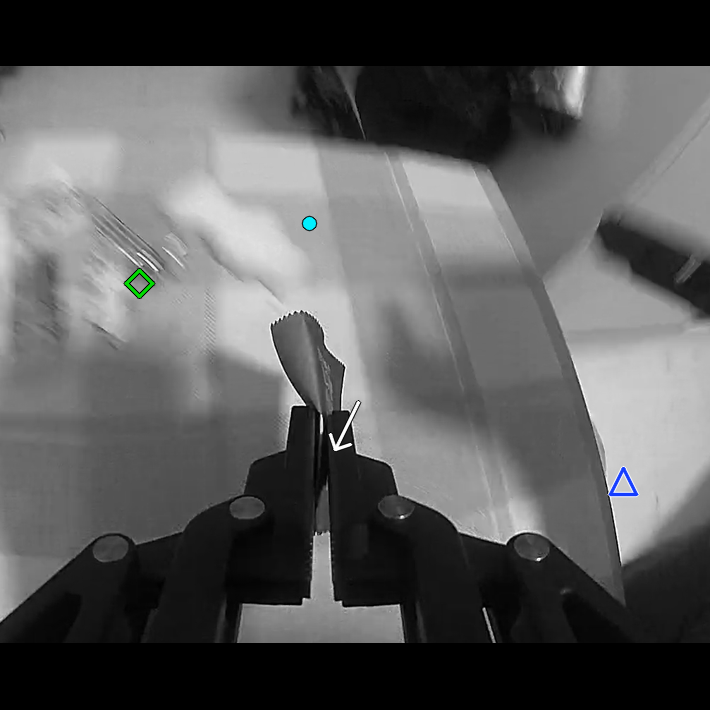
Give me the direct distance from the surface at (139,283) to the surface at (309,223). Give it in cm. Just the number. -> 11.3
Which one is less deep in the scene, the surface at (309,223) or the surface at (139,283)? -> surface at (139,283)
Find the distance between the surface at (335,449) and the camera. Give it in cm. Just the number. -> 10.0
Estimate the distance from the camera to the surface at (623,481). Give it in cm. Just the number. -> 81.1
